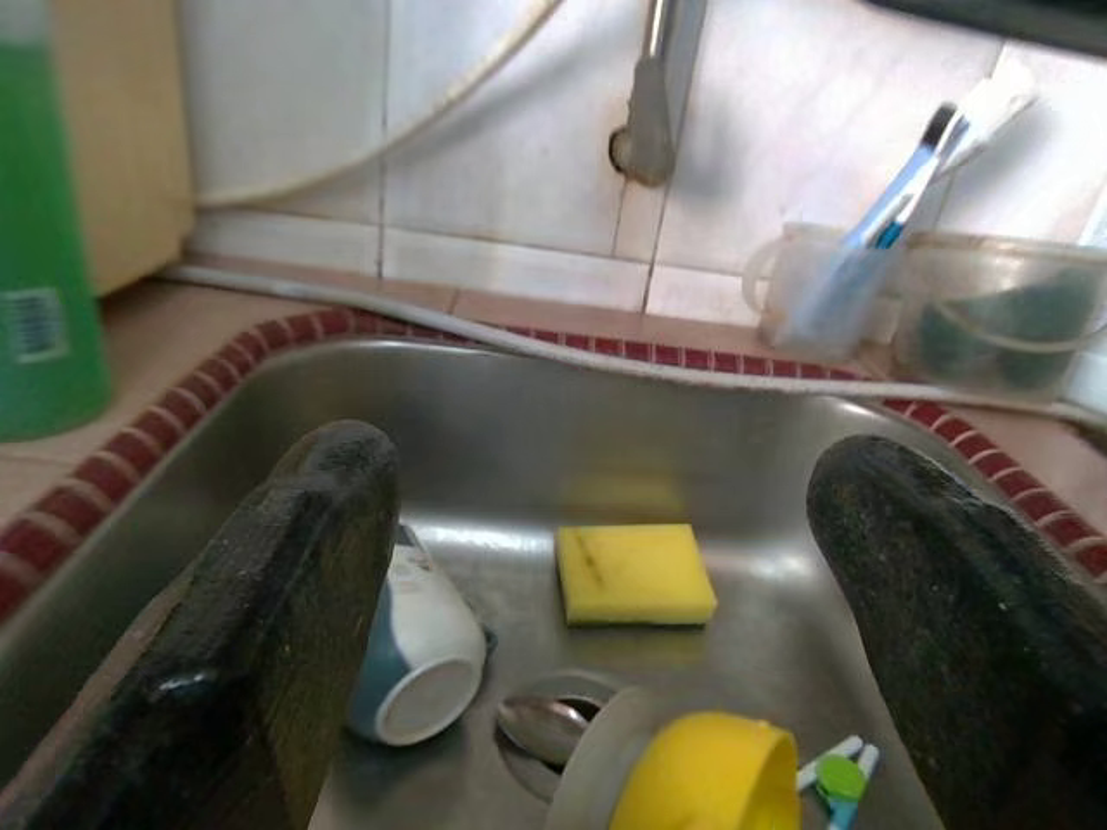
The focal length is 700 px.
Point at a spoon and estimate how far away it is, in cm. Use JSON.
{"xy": [549, 727], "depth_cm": 36.4}
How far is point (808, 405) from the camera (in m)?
0.434
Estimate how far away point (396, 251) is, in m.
0.477
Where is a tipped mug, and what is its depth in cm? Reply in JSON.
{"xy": [417, 651], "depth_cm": 31.7}
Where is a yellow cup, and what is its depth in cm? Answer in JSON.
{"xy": [699, 785], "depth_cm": 23.8}
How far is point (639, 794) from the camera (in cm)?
24.4
